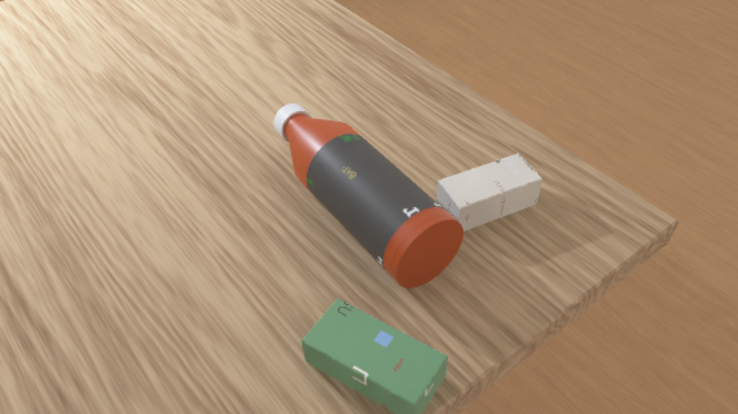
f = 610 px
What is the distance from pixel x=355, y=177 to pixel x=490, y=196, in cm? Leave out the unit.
10
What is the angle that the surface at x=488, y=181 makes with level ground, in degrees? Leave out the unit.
0
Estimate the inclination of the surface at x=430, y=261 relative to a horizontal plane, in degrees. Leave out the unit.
90
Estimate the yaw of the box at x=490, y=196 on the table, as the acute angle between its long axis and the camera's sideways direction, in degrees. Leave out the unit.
24
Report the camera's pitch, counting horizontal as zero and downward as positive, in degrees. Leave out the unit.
45
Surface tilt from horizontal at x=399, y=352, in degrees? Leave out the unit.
0
